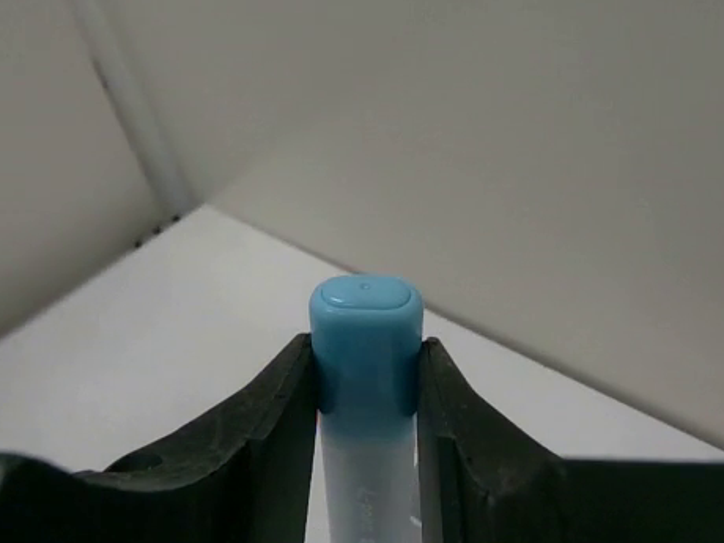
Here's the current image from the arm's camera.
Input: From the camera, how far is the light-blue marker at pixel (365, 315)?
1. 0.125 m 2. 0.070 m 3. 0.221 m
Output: 1
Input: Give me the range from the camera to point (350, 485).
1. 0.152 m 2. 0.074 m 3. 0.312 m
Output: 1
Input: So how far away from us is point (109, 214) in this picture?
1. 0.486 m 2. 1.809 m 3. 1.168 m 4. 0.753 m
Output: 4
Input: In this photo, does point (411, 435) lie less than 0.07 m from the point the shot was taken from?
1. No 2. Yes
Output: 1
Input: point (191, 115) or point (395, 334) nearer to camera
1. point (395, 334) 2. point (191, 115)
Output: 1
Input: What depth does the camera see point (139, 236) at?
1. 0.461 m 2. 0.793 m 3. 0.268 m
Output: 2
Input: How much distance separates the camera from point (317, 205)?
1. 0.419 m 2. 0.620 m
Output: 2
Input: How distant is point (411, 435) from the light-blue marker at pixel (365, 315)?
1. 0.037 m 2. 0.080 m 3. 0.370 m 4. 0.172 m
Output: 1
